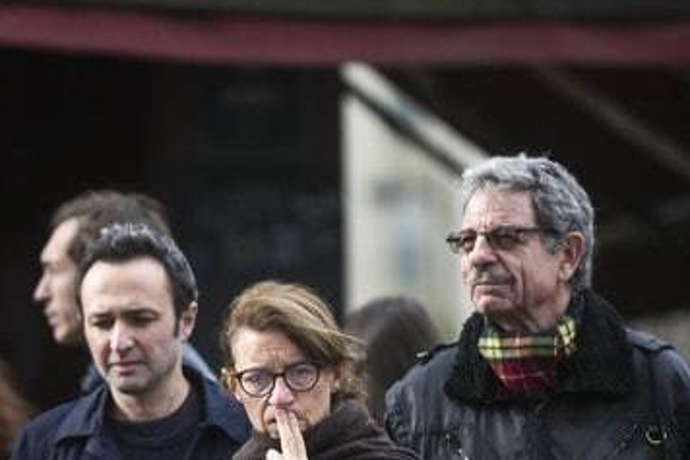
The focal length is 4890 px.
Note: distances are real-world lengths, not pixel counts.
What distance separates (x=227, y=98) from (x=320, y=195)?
0.58 meters

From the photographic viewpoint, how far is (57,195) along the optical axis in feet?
70.7

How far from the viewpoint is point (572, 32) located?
19.5 metres

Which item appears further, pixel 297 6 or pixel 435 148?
pixel 435 148

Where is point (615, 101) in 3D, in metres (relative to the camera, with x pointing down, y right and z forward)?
(-0.58, 1.22, 22.18)

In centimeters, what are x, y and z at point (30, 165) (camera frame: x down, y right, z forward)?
(-28, -139, 2161)

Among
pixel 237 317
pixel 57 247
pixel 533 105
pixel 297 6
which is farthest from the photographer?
pixel 533 105

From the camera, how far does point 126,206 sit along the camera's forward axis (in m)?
13.3

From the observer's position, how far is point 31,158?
2163 centimetres

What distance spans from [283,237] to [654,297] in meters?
3.76

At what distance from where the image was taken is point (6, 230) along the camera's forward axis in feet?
70.9

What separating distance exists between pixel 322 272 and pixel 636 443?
9397 mm

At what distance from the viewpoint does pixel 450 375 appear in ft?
38.3

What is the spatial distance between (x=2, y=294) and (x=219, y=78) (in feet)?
4.93

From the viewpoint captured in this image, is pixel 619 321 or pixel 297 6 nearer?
pixel 619 321

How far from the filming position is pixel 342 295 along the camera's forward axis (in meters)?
20.7

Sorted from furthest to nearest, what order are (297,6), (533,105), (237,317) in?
(533,105) > (297,6) > (237,317)

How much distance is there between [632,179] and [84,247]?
10.8 m

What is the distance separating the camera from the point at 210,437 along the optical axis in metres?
11.9

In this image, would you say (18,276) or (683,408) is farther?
(18,276)

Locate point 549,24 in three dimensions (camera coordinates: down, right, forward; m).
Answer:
(-0.82, 0.81, 19.46)

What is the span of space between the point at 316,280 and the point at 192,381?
840 centimetres

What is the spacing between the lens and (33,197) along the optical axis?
2158cm
